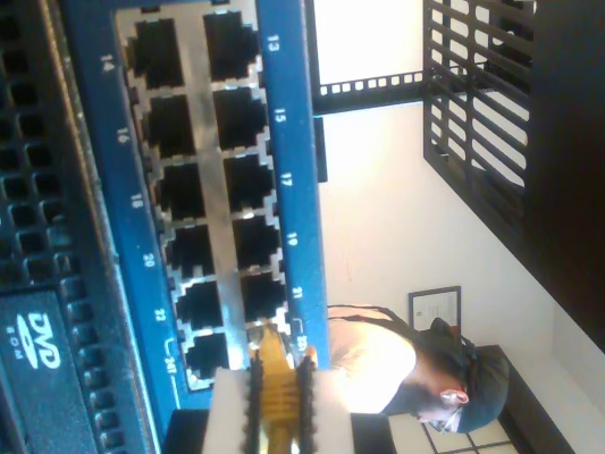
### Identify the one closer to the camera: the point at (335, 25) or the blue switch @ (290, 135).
The blue switch @ (290, 135)

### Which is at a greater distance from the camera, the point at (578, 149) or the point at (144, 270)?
The point at (578, 149)

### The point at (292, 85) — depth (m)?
0.14 meters

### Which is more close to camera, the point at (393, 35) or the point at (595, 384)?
The point at (393, 35)

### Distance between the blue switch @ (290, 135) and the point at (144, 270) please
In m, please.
0.04 meters

